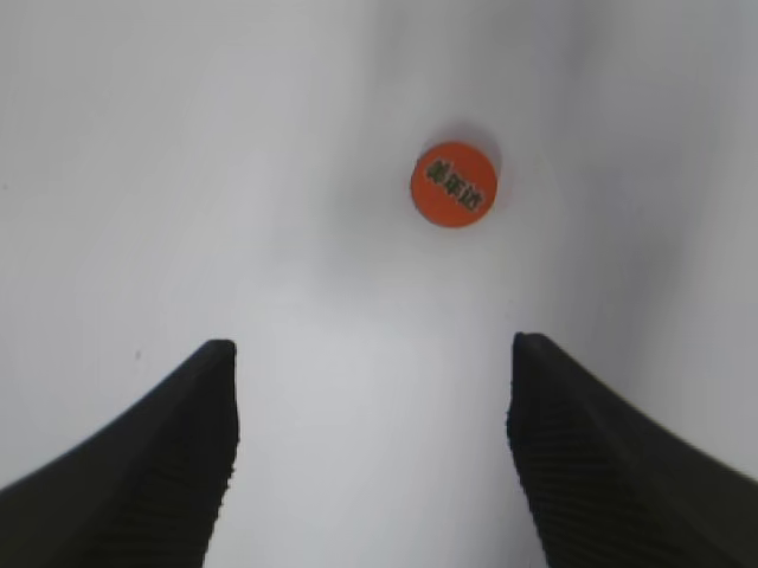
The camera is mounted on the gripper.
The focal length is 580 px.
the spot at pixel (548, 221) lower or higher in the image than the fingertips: higher
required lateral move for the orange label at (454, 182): right
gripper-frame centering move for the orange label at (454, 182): right by 0.025 m / up by 0.022 m
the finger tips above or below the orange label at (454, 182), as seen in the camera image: below
